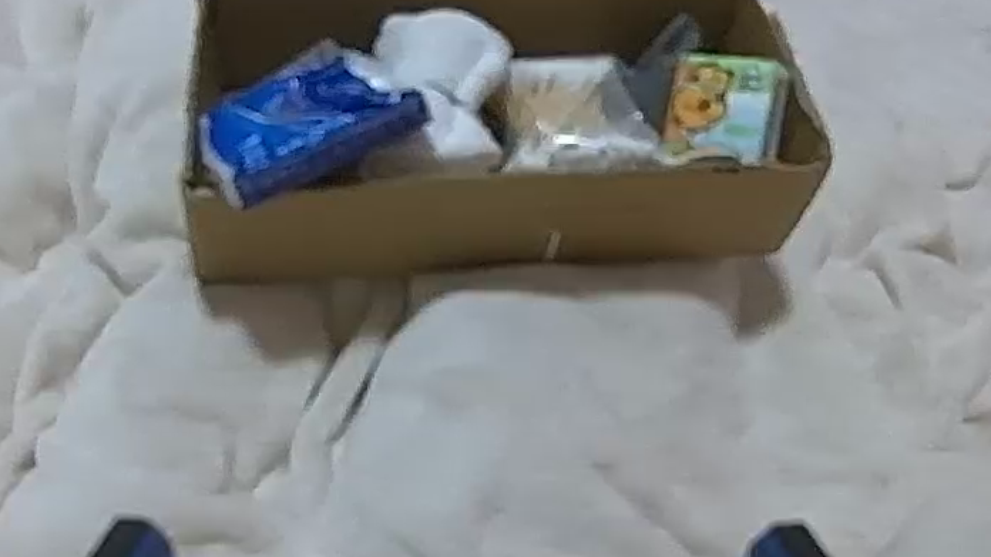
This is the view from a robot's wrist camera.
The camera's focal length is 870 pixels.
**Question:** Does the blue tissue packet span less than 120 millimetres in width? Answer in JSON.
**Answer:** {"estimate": true}

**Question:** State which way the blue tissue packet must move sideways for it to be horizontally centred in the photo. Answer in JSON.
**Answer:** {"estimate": "right"}

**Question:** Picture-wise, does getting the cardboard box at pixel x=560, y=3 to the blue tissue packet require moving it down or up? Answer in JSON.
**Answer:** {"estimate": "down"}

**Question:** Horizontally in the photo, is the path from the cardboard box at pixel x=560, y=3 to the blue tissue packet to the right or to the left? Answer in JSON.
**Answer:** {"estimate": "left"}

